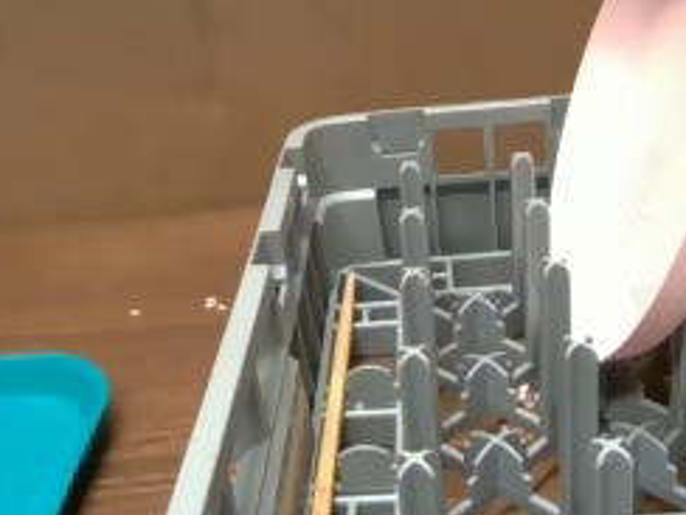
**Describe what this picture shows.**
A grey plastic dish rack holding a pale pink dish and a thin wooden stick sits on a brown wooden surface, with part of a bright blue tray to its left.

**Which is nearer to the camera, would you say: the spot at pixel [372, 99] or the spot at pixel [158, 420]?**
spot at pixel [158, 420]

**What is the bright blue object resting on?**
The blue object is on the brown wooden surface.

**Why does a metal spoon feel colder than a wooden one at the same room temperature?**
Metal conducts heat away from your hand faster than wood does.

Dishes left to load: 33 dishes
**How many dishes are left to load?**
33 dishes

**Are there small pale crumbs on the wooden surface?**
Yes, a few small pale bits are lying on the wood.

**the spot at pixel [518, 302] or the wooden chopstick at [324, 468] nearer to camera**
wooden chopstick at [324, 468]

